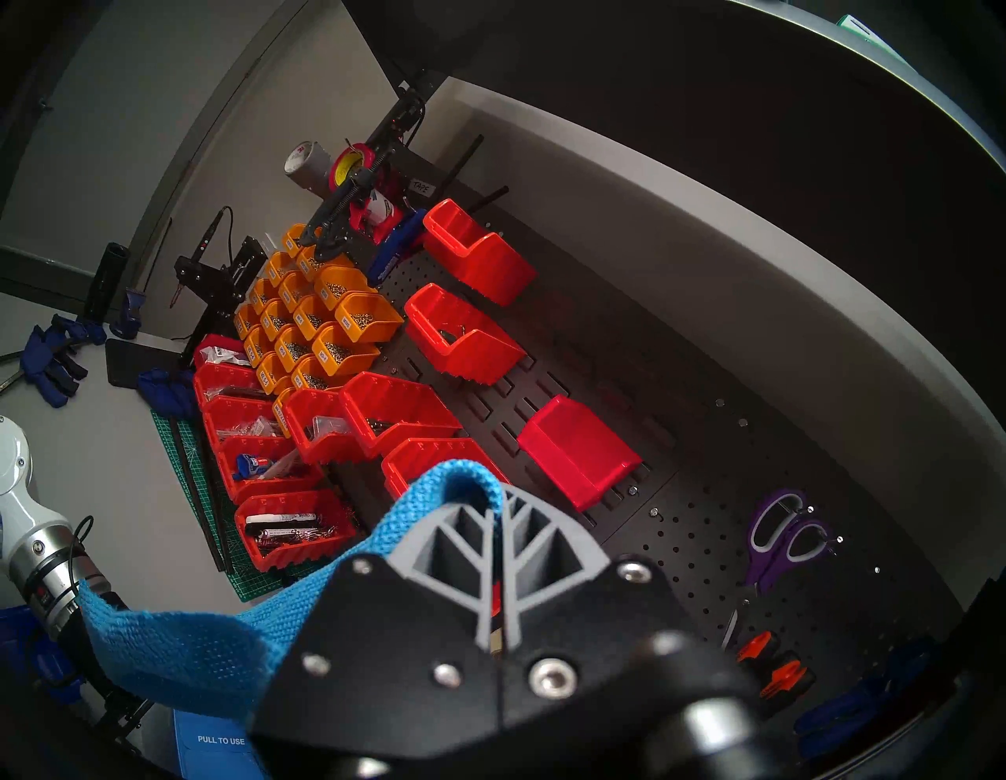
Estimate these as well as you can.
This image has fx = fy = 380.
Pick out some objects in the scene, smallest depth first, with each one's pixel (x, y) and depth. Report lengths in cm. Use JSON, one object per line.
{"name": "purple scissors", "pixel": [769, 559], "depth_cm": 32.3}
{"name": "orange-black handled tool", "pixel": [788, 679], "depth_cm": 33.0}
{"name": "orange-black handled tool", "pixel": [755, 657], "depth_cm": 34.9}
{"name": "red plastic bin", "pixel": [480, 258], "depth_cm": 47.2}
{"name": "red plastic bin", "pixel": [413, 457], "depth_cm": 47.4}
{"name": "red plastic bin", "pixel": [584, 458], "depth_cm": 48.9}
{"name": "red plastic bin", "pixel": [440, 310], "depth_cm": 51.3}
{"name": "green cutting mat", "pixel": [248, 583], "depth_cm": 57.3}
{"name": "red plastic bin", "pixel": [300, 409], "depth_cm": 58.0}
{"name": "red plastic bin", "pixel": [412, 409], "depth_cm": 62.5}
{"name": "red plastic bin", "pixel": [324, 503], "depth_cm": 65.3}
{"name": "red plastic bin", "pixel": [223, 413], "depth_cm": 66.3}
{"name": "red plastic bin", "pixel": [273, 448], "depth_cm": 66.6}
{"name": "red plastic bin", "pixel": [209, 376], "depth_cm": 70.2}
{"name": "blue glove", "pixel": [171, 394], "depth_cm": 71.1}
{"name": "red plastic bin", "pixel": [236, 346], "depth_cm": 81.0}

